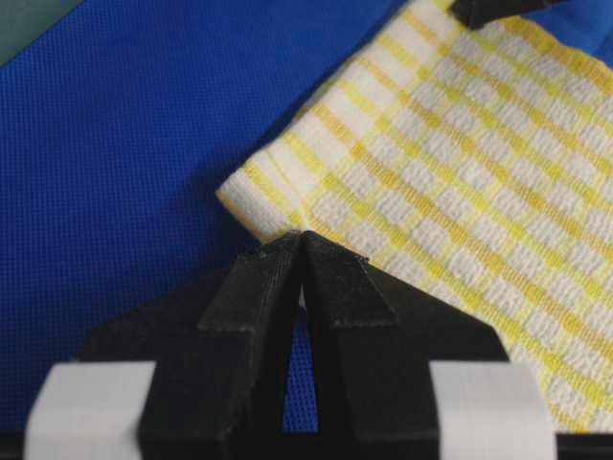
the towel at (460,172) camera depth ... 7.6 in
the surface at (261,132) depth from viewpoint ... 7.8 in
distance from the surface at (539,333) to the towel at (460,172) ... 2.1 in
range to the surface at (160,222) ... 7.2 in
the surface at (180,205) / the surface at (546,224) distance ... 4.4 in
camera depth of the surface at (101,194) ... 7.3 in
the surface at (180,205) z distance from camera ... 7.3 in
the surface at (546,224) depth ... 7.4 in
